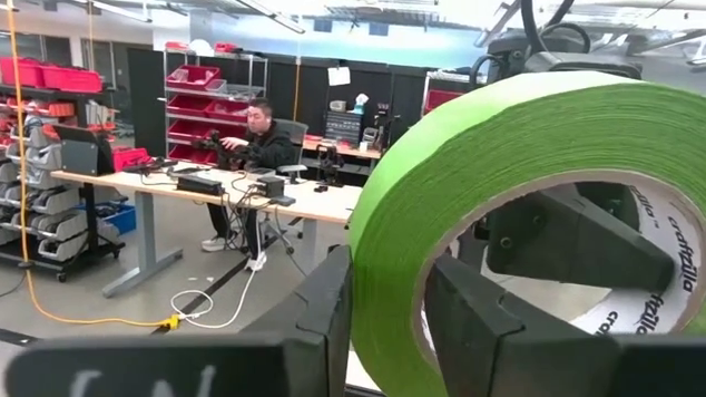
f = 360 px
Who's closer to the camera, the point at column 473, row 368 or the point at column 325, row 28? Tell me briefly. The point at column 473, row 368 is in front.
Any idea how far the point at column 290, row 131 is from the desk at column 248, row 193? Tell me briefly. Roughly 4 ft in a straight line.
